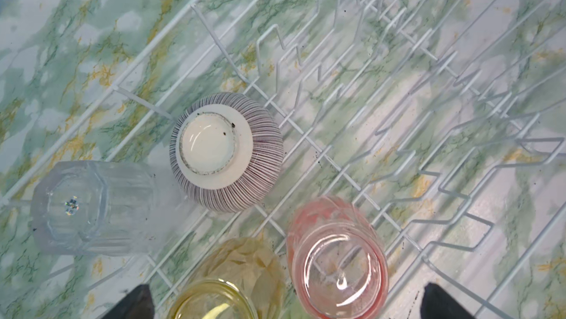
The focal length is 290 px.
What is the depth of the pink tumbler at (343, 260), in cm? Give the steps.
Actual size ≈ 6.2 cm
Endpoints: (291, 278), (381, 249)
Size in the image = √((381 - 291)² + (278 - 249)²) = 95 px
Depth = focal length × actual size / size in the image = 290 × 6.2 / 95 = 18.9 cm
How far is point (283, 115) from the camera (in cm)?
30.4
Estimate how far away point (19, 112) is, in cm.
35.2
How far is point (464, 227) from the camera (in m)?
0.294
